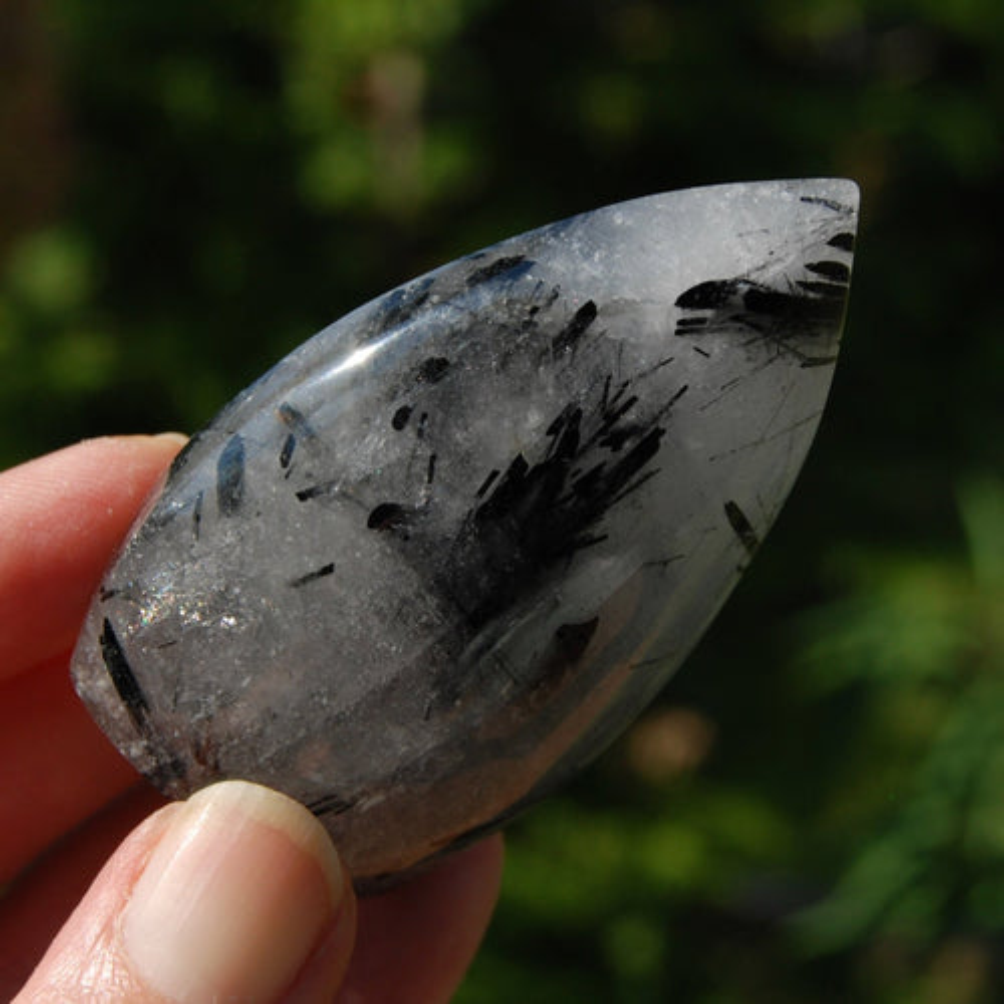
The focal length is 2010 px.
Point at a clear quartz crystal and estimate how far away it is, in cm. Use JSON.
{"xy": [476, 517], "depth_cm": 12.7}
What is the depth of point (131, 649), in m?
0.132
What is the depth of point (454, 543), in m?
0.128
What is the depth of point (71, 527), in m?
0.151
